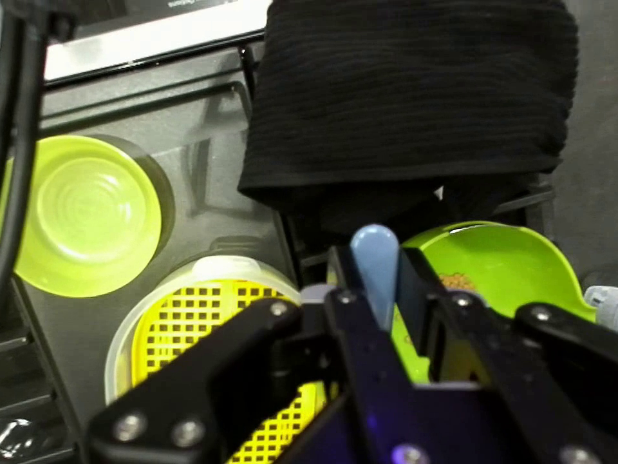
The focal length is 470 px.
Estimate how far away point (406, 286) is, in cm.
15.6
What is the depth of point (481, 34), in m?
0.289
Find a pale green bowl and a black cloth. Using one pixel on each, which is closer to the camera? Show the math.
Pale green bowl: at (85, 216), depth ≈ 39.1 cm
Black cloth: at (410, 96), depth ≈ 29.0 cm
Depths: 29.0 < 39.1
Closer: black cloth
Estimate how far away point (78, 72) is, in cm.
38.6
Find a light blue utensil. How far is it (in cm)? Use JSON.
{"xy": [374, 251], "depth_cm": 16.4}
